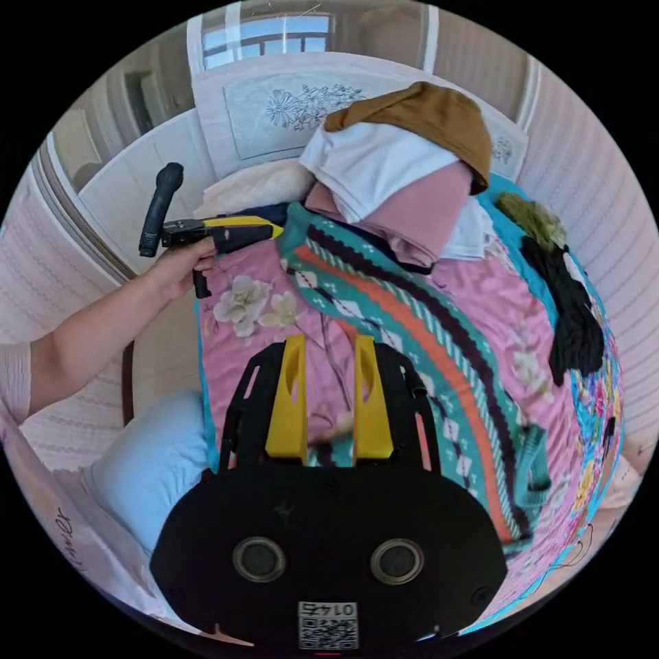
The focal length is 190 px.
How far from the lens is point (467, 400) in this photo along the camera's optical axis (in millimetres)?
236

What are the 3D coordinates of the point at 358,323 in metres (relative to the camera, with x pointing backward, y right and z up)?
(-0.286, 0.047, 0.018)

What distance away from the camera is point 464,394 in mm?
238

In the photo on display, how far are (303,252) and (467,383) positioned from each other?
34.0 cm

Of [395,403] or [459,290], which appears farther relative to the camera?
[459,290]

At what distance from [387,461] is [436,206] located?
29.0 centimetres

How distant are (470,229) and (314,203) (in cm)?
31.9

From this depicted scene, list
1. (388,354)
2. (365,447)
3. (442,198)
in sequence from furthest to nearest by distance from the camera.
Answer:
(442,198) > (388,354) > (365,447)

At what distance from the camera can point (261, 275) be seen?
348 millimetres

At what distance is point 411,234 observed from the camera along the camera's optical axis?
0.727 feet

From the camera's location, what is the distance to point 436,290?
0.879 feet

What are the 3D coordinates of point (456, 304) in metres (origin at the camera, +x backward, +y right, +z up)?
(-0.328, 0.258, 0.062)

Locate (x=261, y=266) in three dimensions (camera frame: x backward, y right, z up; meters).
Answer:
(-0.350, -0.129, 0.135)

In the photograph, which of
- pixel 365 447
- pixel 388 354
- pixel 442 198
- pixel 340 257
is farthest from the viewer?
pixel 340 257

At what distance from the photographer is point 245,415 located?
7.0cm

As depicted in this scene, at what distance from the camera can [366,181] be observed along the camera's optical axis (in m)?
0.197

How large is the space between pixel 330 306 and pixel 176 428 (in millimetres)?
364

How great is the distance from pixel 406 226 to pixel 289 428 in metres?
0.263

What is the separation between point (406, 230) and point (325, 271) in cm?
13.5

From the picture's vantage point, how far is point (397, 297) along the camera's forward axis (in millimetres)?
264

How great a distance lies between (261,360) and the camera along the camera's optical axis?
0.095 metres

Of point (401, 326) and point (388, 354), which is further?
point (401, 326)

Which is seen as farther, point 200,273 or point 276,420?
point 200,273
